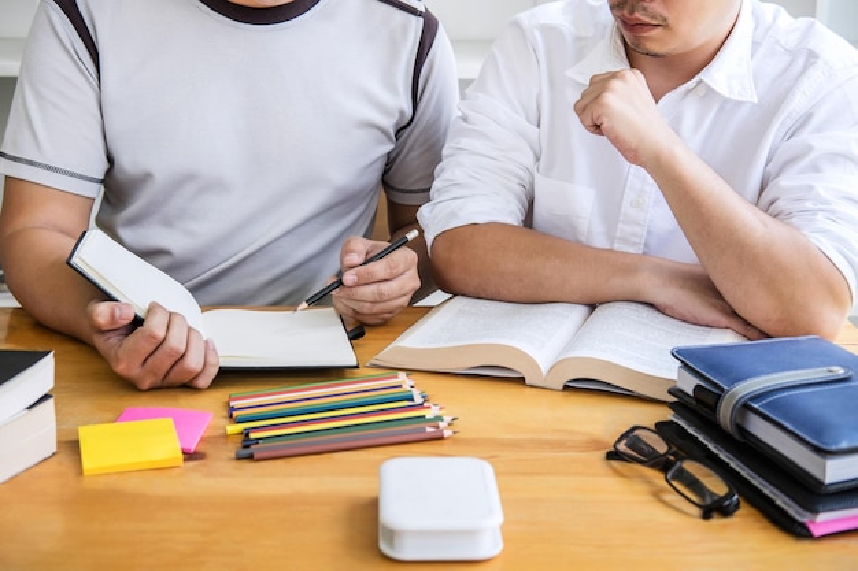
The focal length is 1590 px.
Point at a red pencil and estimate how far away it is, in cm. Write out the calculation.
Position in the image: (340, 445)
Edge pixels: (236, 456), (452, 432)
Span in pixels = √((452 - 236)² + (456 - 432)²) = 217 px
Real span ≈ 16.8 cm
Distance = focal length × real span / span in pixels = 1590 × 16.8 / 217 = 123.1 cm
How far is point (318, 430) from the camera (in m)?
1.254
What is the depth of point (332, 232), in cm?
181.5
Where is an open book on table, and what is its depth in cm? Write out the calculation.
Position in the image: (551, 343)
Edge pixels: (378, 353), (743, 340)
Span in pixels = √((743 - 378)² + (353 - 340)²) = 365 px
Real span ≈ 32.2 cm
Distance = focal length × real span / span in pixels = 1590 × 32.2 / 365 = 140.3 cm
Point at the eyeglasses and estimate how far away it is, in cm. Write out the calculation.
Position in the image: (677, 470)
Edge pixels: (620, 436), (738, 508)
Span in pixels = √((738 - 620)² + (508 - 436)²) = 138 px
Real span ≈ 10.4 cm
Distance = focal length × real span / span in pixels = 1590 × 10.4 / 138 = 119.8 cm
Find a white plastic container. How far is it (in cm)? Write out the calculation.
Position in the image: (439, 510)
Edge pixels: (378, 503), (502, 516)
Span in pixels = √((502 - 378)² + (516 - 503)²) = 125 px
Real span ≈ 8.5 cm
Distance = focal length × real span / span in pixels = 1590 × 8.5 / 125 = 108.1 cm
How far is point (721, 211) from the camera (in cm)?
148.7
